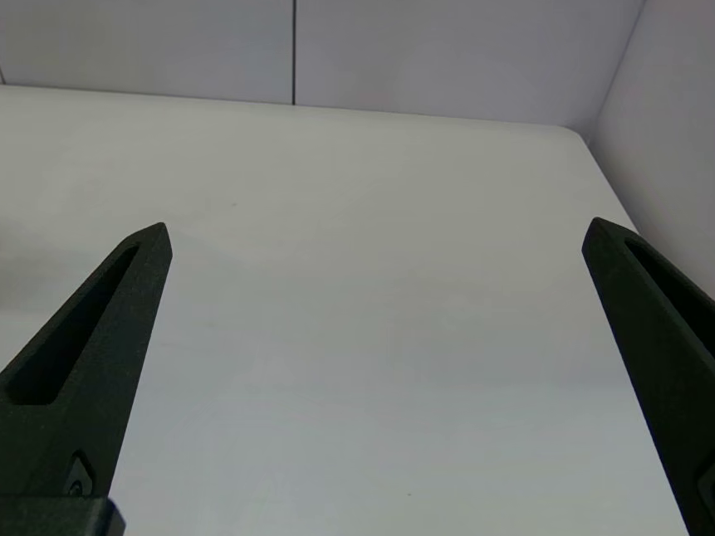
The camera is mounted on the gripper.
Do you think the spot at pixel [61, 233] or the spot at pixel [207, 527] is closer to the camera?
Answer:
Closer: the spot at pixel [207, 527]
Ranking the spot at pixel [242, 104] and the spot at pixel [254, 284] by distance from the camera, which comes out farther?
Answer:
The spot at pixel [242, 104].
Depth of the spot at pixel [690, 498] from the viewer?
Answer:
Depth: 8.7 centimetres.
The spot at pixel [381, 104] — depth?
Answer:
Approximately 67.1 centimetres.
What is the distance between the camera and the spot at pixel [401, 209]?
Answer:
That's 51.6 centimetres.
